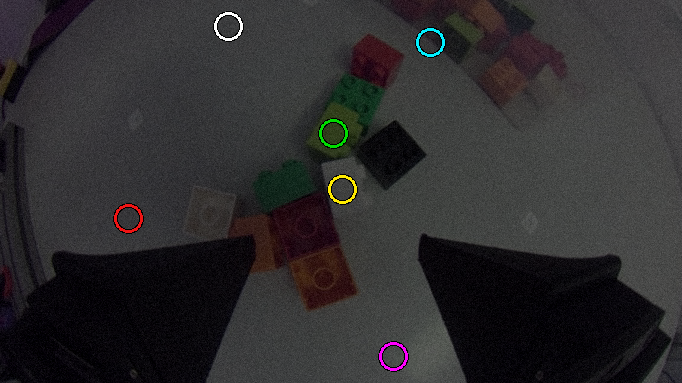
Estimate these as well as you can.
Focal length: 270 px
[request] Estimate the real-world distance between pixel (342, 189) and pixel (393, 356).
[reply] ~4.8 in
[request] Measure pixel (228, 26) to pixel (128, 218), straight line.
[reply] ~7.6 in
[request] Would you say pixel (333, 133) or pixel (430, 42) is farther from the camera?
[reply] Pixel (430, 42)
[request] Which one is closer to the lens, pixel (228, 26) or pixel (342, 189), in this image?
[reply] Pixel (342, 189)
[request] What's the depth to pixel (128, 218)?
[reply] ~6.7 in
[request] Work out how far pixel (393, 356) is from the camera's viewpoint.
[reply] ~6.3 in
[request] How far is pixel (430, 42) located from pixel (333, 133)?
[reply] ~5.5 in
